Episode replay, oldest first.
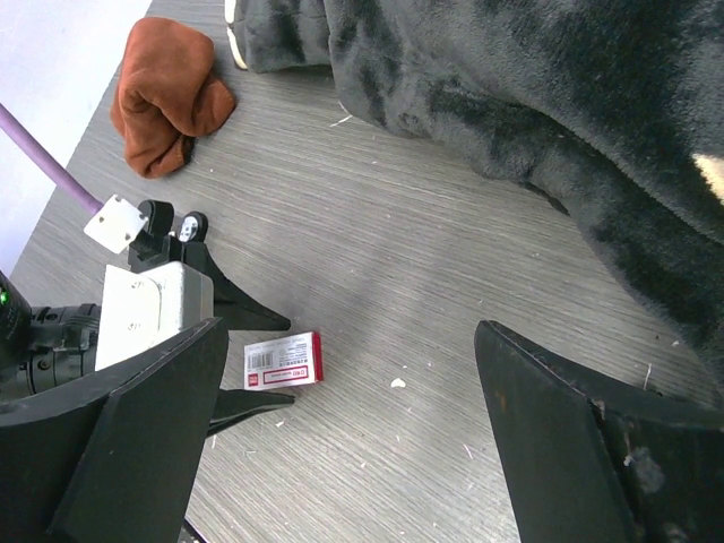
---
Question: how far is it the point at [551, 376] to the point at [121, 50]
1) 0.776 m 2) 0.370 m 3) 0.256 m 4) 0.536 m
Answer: 1)

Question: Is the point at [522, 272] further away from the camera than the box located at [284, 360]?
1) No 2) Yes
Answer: 1)

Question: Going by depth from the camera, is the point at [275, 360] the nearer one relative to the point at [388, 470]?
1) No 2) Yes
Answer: 1)

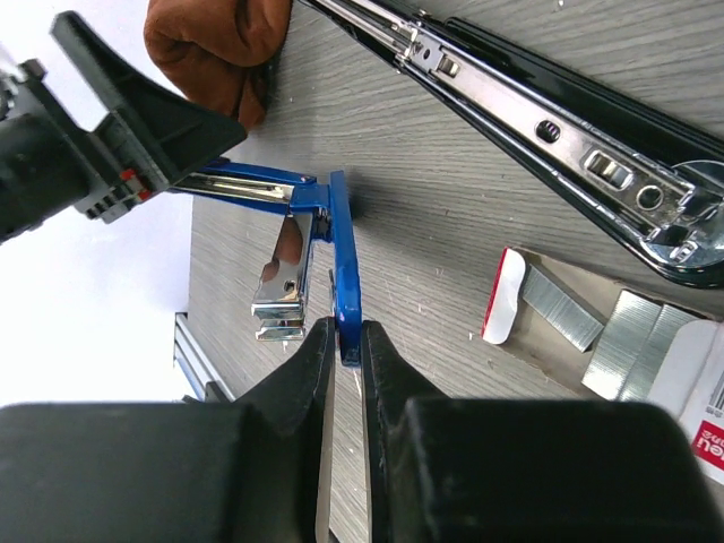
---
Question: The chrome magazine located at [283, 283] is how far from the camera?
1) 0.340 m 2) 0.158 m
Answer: 2)

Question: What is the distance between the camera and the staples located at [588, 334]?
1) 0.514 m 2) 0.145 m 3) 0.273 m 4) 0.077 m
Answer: 2)

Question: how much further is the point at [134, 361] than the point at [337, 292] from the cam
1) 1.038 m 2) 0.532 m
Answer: 2)

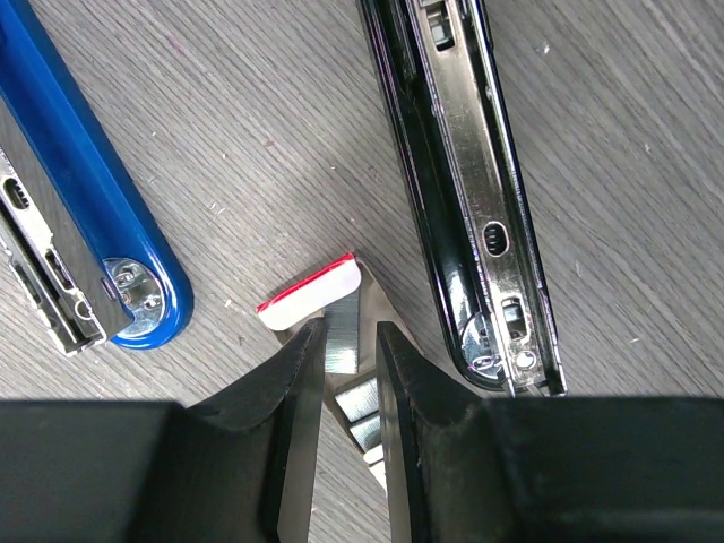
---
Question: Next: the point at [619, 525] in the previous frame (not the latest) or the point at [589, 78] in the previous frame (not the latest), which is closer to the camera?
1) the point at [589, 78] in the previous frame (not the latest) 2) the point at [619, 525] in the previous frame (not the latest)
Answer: 2)

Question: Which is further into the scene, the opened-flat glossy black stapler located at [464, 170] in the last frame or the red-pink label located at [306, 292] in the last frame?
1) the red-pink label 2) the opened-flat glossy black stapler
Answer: 1)

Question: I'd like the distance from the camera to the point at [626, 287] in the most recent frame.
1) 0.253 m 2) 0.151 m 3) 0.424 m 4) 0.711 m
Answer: 2)

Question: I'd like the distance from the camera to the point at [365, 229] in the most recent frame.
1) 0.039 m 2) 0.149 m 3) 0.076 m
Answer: 2)

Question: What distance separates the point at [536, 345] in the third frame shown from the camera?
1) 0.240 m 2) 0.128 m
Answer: 2)

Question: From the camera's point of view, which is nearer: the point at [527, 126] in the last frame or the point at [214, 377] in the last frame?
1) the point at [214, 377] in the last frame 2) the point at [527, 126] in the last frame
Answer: 2)

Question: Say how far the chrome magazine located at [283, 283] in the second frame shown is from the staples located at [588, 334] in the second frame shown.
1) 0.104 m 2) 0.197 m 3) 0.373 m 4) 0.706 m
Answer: 1)

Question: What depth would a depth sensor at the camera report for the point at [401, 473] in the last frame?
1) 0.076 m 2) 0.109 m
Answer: 1)

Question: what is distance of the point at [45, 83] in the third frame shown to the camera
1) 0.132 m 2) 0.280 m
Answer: 1)

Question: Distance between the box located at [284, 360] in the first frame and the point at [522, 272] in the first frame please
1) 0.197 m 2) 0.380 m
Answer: 1)

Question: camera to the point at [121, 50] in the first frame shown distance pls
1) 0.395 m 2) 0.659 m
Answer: 2)

